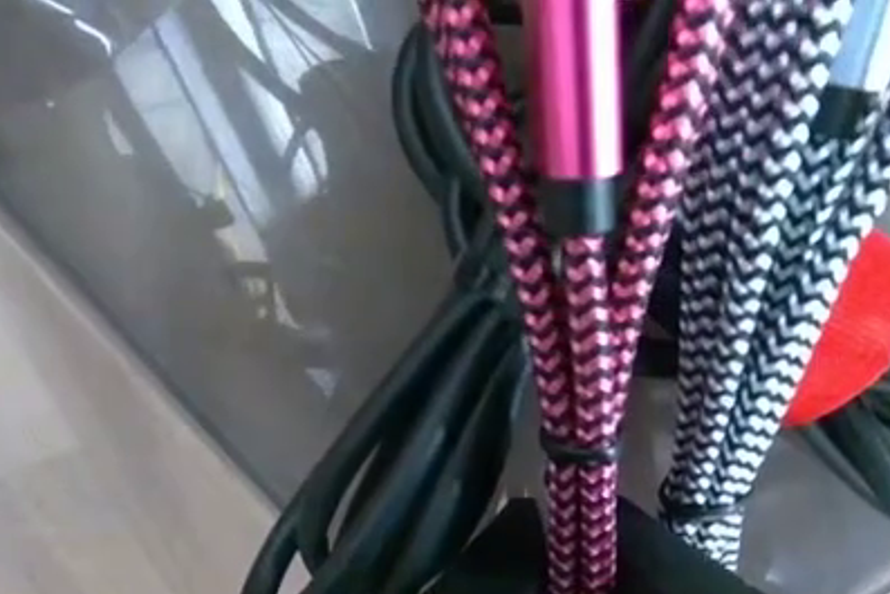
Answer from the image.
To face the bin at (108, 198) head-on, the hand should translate 7.0 cm left and 4.6 cm up.
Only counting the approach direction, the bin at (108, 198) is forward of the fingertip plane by 1.5 cm.
